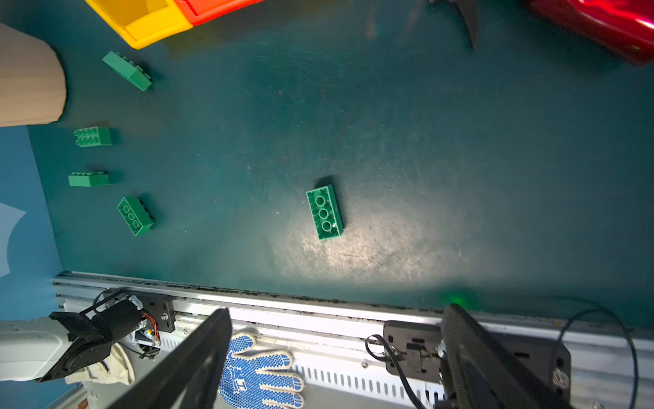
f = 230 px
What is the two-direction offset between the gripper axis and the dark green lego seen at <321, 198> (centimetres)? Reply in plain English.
The sideways and vertical offset from the gripper's axis to the dark green lego seen at <321, 198> is 0.5 cm left and 5.8 cm down.
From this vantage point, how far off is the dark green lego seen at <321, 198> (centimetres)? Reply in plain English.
The dark green lego seen at <321, 198> has a depth from the camera of 30.3 cm.
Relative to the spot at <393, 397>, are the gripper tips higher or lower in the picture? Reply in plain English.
The gripper tips are higher in the picture.
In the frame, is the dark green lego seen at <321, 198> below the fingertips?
No.
